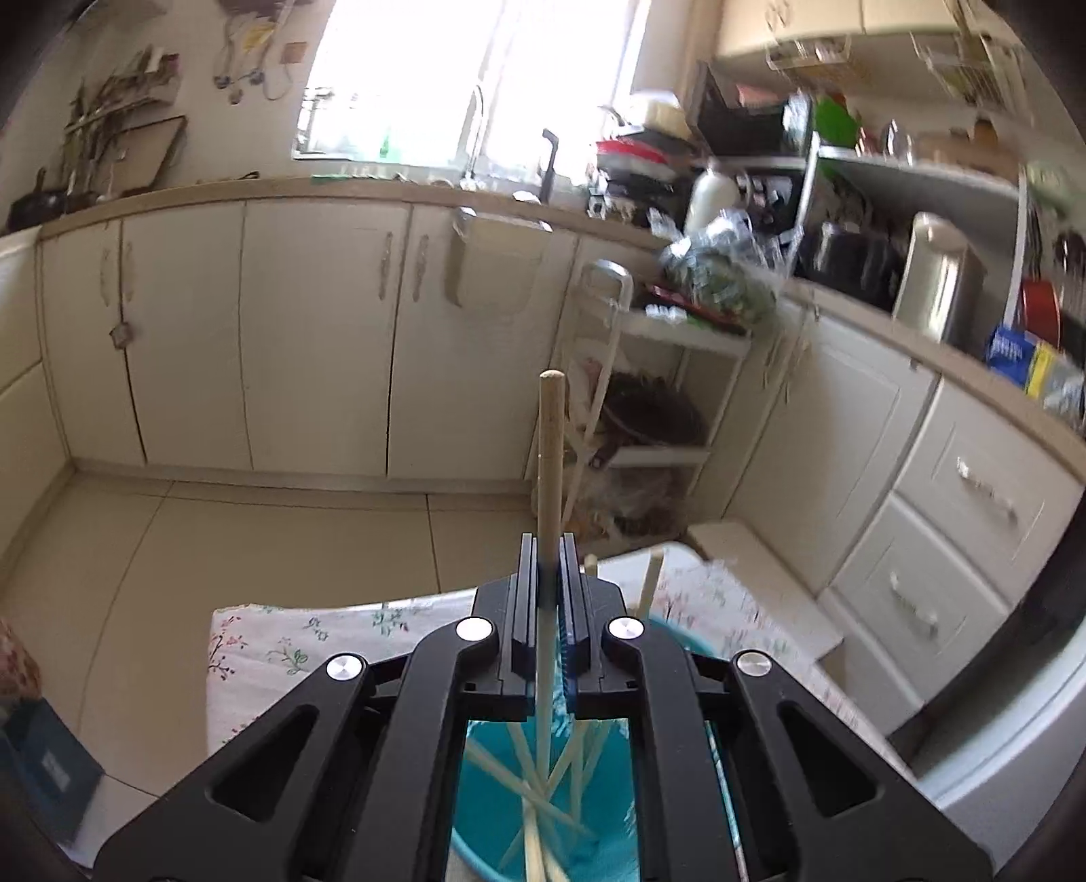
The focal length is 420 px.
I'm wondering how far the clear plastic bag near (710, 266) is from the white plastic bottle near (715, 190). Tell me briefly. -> Somewhere around 38.3 centimetres.
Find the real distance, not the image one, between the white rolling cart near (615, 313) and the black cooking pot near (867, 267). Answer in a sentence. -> The distance is about 66.3 centimetres.
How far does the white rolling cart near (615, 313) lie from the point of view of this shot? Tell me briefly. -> Looks like 69.7 centimetres.
